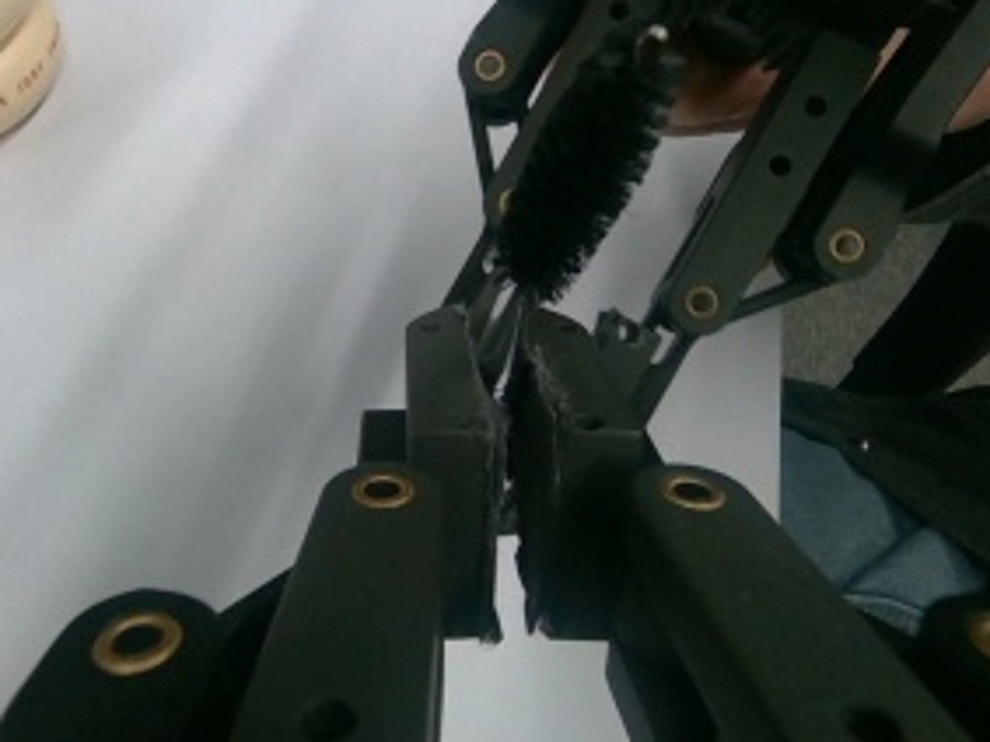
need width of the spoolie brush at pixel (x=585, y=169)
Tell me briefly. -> 13 millimeters or so.
